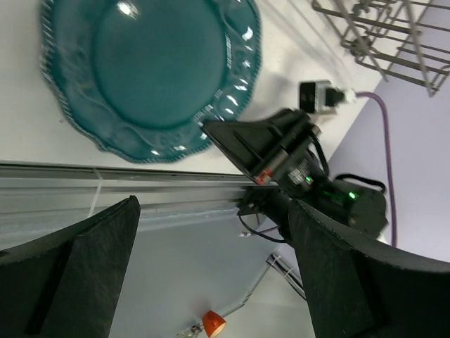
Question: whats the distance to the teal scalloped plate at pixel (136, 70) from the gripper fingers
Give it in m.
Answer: 0.176 meters.

